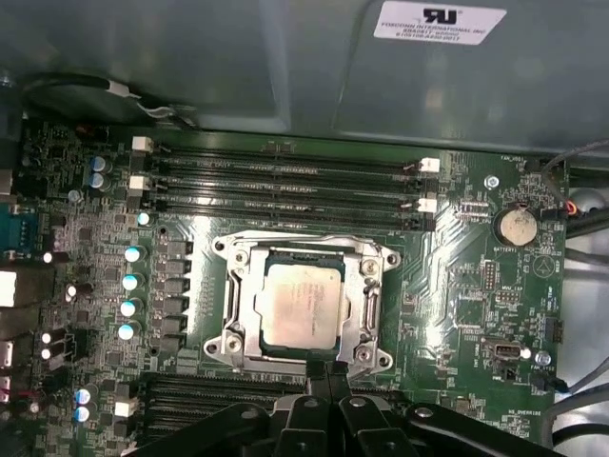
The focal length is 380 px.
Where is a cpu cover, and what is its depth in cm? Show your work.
Position in the image: (367, 307)
Opposite edges: (225, 298), (380, 309)
Size in pixels = √((380 - 225)² + (309 - 298)²) = 155 px
Physical size ≈ 8.2 cm
Distance = focal length × physical size / size in pixels = 380 × 8.2 / 155 = 20.1 cm
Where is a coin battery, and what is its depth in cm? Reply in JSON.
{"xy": [517, 226], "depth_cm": 20.1}
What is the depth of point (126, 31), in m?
0.12
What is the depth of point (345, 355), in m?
0.20
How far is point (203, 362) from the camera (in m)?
0.20
